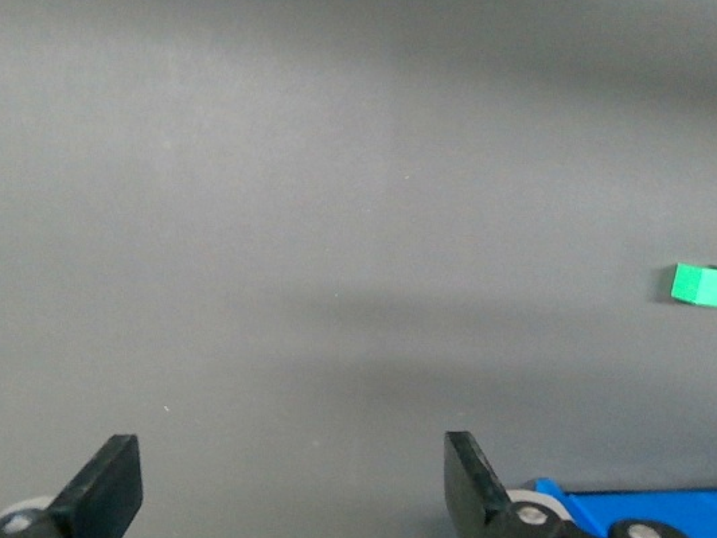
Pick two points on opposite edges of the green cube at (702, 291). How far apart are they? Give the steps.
Real size ≈ 3.6 cm
Edge pixels: (700, 304), (706, 268)
Apparent size = √((706 - 700)² + (304 - 268)²) = 36 px
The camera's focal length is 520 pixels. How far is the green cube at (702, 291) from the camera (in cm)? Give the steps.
Depth = focal length · real size / apparent size = 520 · 3.6 / 36 = 52.0 cm
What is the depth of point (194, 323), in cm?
52.5
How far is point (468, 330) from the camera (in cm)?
54.1
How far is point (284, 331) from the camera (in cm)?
53.0
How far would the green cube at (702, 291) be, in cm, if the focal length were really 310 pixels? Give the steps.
Depth = focal length · real size / apparent size = 310 · 3.6 / 36 = 31.0 cm
